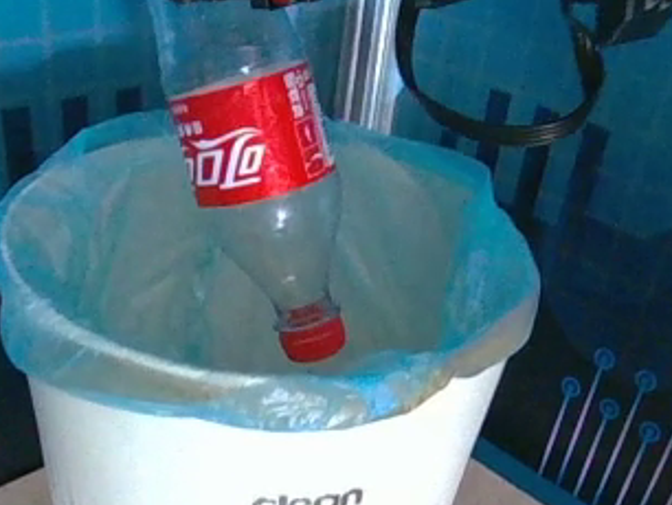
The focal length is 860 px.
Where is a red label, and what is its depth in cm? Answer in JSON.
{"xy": [253, 132], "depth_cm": 32.9}
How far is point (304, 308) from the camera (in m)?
0.385
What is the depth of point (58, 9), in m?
0.533
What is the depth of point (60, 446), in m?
0.401
